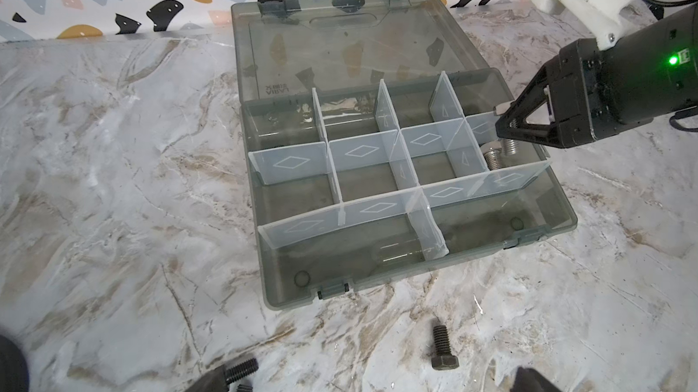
- Camera's-eye view: which sideways move, left or right, would carry the gripper clear of the matte black hex screw seen at <444, 360>?
= left
- After a vertical cut through the gripper's center, which piece, left or right, should I keep to hold on to the matte black hex screw seen at <444, 360>?
= right
